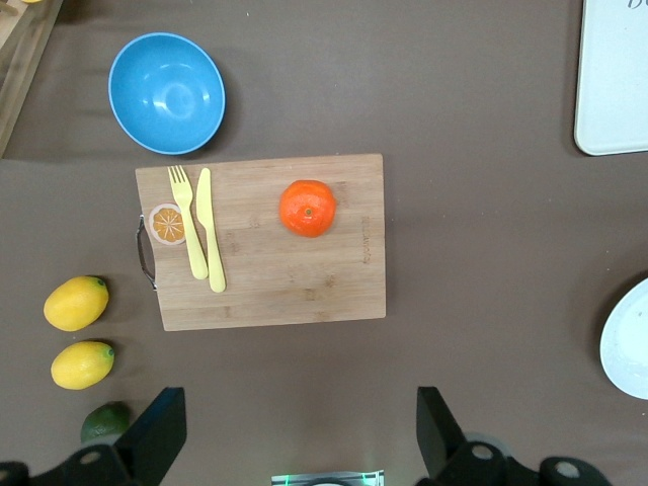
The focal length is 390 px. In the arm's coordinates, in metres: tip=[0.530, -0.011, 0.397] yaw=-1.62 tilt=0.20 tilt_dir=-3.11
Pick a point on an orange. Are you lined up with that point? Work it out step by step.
Orange: at (307, 205)
Spot straight below the gripper: (313, 220)
Gap right in the image: about -0.007 m
Gap up in the image: about 0.020 m
Image right, in the arm's axes = (cos(yaw), sin(yaw)) = (cos(-1.62), sin(-1.62)) = (-0.049, -0.999)
Image up, in the arm's axes = (-sin(yaw), cos(yaw)) = (0.999, -0.049)
Move = gap right * image right + gap up * image up = -0.007 * (-0.049, -0.999) + 0.020 * (0.999, -0.049) = (0.020, 0.006) m
Goal = tip + move = (0.530, -0.011) + (0.020, 0.006) = (0.550, -0.005) m
Length of the move = sqrt(0.020^2 + 0.006^2) = 0.021 m
Lined up (within 0.02 m)? 0.021 >= 0.02, so no
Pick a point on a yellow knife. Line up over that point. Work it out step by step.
Yellow knife: at (204, 194)
Spot straight below the gripper: (313, 220)
Gap right in the image: about -0.147 m
Gap up in the image: about 0.026 m
Image right, in the arm's axes = (cos(yaw), sin(yaw)) = (cos(-1.62), sin(-1.62)) = (-0.049, -0.999)
Image up, in the arm's axes = (-sin(yaw), cos(yaw)) = (0.999, -0.049)
Move = gap right * image right + gap up * image up = -0.147 * (-0.049, -0.999) + 0.026 * (0.999, -0.049) = (0.033, 0.146) m
Goal = tip + move = (0.530, -0.011) + (0.033, 0.146) = (0.563, 0.135) m
Length of the move = sqrt(0.033^2 + 0.146^2) = 0.150 m
Lined up before moving (within 0.02 m)? 0.150 >= 0.02, so no
